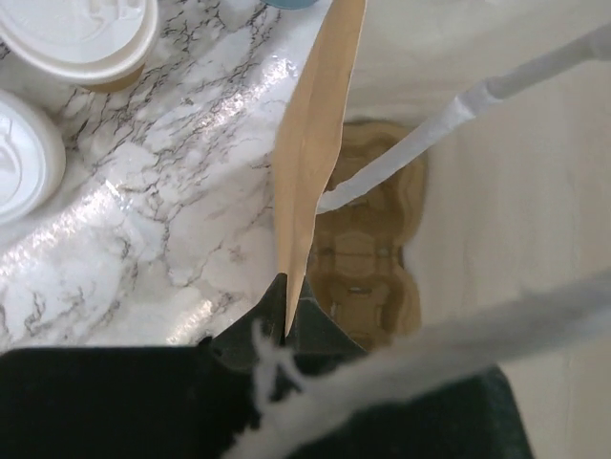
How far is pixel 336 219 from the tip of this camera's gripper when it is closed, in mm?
163

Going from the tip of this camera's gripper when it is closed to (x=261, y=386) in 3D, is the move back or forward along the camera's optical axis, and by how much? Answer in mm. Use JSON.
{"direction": "back", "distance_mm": 100}

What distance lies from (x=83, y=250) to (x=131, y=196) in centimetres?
5.8

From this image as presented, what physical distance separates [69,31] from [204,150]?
137 mm

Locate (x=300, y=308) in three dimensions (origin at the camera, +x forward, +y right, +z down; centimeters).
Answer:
(10.4, -0.2, 2.1)

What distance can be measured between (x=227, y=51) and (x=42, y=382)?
34.7 cm

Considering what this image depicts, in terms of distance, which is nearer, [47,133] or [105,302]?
[47,133]

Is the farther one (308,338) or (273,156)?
(273,156)

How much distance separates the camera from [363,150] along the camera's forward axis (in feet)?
1.02

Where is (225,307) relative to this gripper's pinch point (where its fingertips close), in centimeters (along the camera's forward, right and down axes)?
(20.2, -7.1, 5.0)

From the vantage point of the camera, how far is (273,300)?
111 mm

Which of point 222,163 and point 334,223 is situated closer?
point 334,223

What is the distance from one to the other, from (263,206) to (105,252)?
14.1cm

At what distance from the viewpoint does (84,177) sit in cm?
30.1

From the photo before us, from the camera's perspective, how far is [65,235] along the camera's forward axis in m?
0.30

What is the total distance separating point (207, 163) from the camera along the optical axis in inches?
13.09

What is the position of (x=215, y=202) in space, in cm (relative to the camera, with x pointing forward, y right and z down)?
(33.8, -8.4, -2.9)

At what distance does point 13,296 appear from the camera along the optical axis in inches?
11.52

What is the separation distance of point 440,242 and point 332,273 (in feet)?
0.35

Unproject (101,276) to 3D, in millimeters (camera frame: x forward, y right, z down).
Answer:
(312, -174, 36)

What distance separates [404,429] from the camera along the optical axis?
3.0 centimetres

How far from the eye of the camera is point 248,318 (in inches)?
3.80

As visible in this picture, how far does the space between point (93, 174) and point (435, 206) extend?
0.29 m

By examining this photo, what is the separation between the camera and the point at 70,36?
0.20m

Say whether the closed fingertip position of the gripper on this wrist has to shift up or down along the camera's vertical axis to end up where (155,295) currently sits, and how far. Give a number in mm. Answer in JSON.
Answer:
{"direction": "down", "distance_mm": 35}

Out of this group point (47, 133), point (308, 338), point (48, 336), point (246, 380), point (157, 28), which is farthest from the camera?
point (48, 336)

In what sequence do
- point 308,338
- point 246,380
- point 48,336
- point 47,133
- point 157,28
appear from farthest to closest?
point 48,336 → point 47,133 → point 157,28 → point 308,338 → point 246,380
